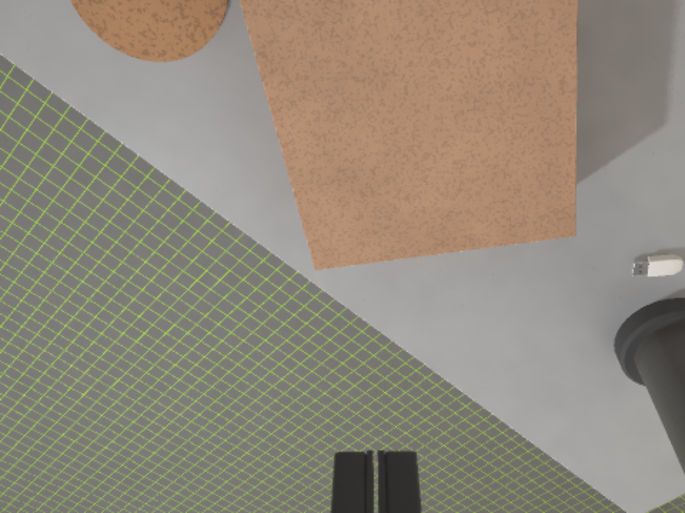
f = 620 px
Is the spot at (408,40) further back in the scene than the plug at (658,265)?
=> No
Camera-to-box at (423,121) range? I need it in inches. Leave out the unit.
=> 14.8
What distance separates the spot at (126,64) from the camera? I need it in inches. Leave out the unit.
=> 16.9
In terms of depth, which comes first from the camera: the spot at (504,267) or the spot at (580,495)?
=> spot at (504,267)
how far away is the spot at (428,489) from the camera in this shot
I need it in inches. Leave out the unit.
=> 71.3
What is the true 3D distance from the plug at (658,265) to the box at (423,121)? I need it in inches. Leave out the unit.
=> 9.6
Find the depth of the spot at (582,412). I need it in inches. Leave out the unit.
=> 23.2
